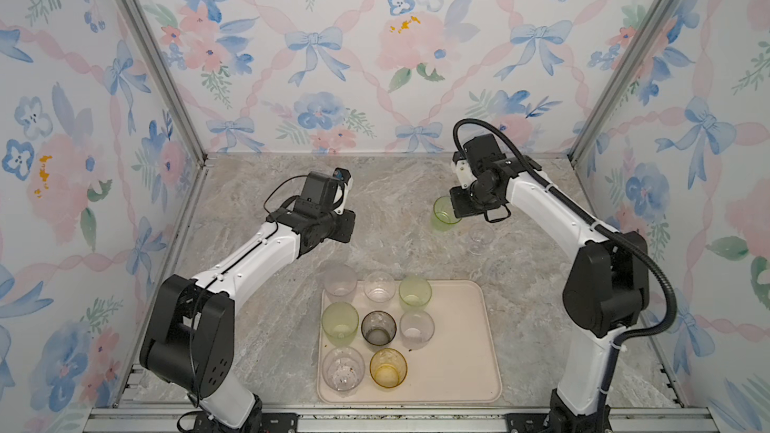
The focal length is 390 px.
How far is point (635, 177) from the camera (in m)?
1.021
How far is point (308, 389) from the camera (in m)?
0.813
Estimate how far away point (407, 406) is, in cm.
80.7
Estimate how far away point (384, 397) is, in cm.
79.5
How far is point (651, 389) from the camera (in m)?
0.817
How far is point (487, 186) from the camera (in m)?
0.710
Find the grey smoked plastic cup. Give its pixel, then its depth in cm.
(378, 327), 87.8 cm
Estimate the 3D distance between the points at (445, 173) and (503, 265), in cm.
33.8
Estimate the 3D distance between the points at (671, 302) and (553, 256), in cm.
57.7
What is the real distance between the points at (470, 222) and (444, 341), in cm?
35.7
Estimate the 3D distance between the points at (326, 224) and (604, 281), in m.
0.457
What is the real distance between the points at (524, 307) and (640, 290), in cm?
41.6
